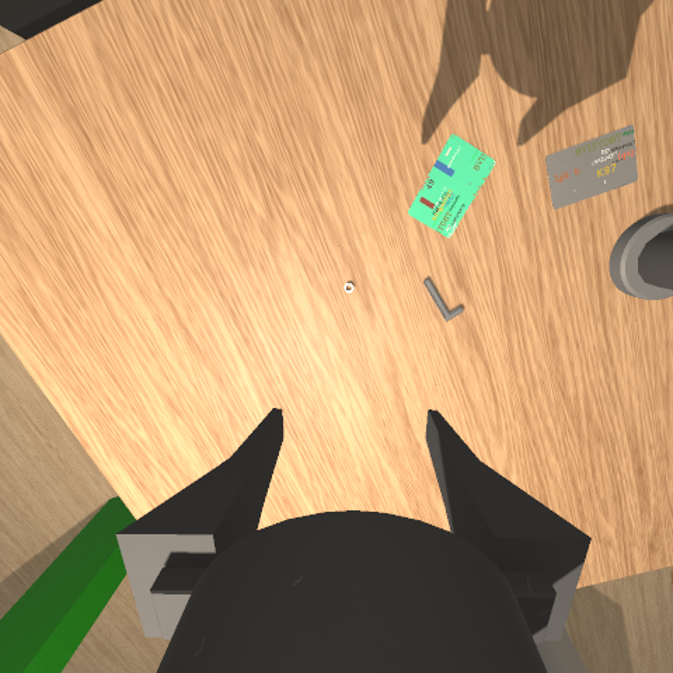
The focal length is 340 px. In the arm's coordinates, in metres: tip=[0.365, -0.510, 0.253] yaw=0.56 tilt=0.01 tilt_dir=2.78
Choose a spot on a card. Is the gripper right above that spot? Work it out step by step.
Card: at (450, 185)
Where the gripper would land: (357, 299)
Gap right in the picture: about 0.096 m
Gap up in the picture: about 0.121 m
Picture right, in the arm's axes = (cos(yaw), sin(yaw)) = (cos(0.56), sin(0.56)) = (0.847, 0.531)
Picture up, in the arm's axes = (-sin(yaw), cos(yaw)) = (-0.531, 0.847)
Move = gap right * picture right + gap up * picture up = 0.096 * (0.847, 0.531) + 0.121 * (-0.531, 0.847) = (0.017, 0.153) m
Target = tip + move = (0.365, -0.510) + (0.017, 0.153) = (0.382, -0.357) m
Length of the move = sqrt(0.017^2 + 0.153^2) = 0.154 m
Lined up (within 0.02 m)? 0.154 >= 0.02, so no
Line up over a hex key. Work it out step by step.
Hex key: at (440, 303)
Where the gripper would land: (357, 299)
Gap right in the picture: about 0.095 m
Gap up in the picture: about -0.003 m
Picture right, in the arm's axes = (cos(yaw), sin(yaw)) = (cos(0.56), sin(0.56)) = (0.847, 0.531)
Picture up, in the arm's axes = (-sin(yaw), cos(yaw)) = (-0.531, 0.847)
Move = gap right * picture right + gap up * picture up = 0.095 * (0.847, 0.531) + (-0.003) * (-0.531, 0.847) = (0.082, 0.048) m
Target = tip + move = (0.365, -0.510) + (0.082, 0.048) = (0.447, -0.462) m
Length of the move = sqrt(0.082^2 + 0.048^2) = 0.095 m
Lined up to begin with (within 0.02 m)? 0.095 >= 0.02, so no
